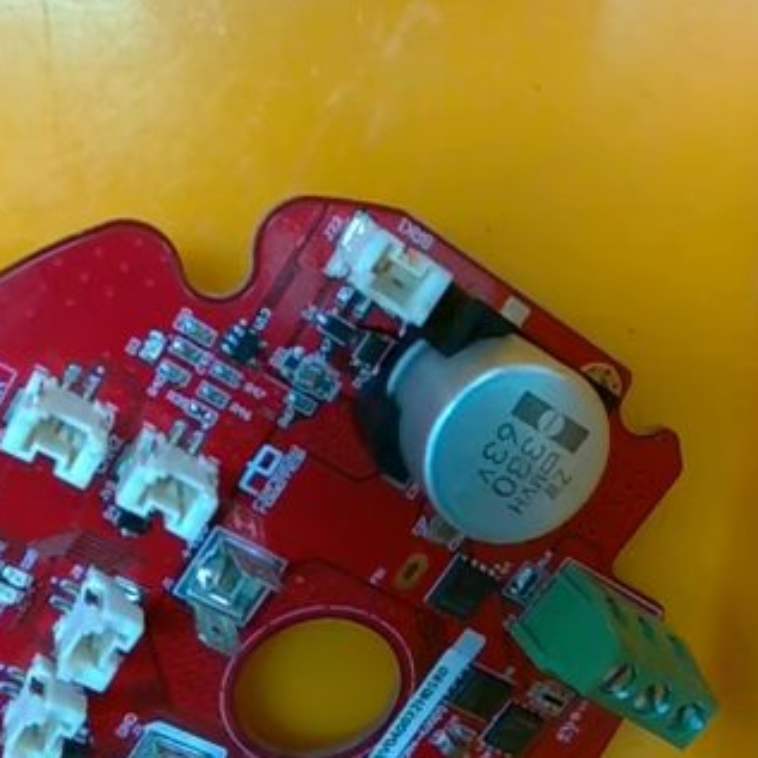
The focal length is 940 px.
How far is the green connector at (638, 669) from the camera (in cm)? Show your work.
Actual size ~ 2.0 cm
Opposite edges: (534, 595), (711, 721)
Size in the image = sqrt((711 - 534)**2 + (721 - 595)**2) = 217 px
Depth = focal length * actual size / size in the image = 940 * 2.0 / 217 = 8.7 cm
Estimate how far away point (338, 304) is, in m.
0.082
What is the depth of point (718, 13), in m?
0.088
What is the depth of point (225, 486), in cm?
8.8
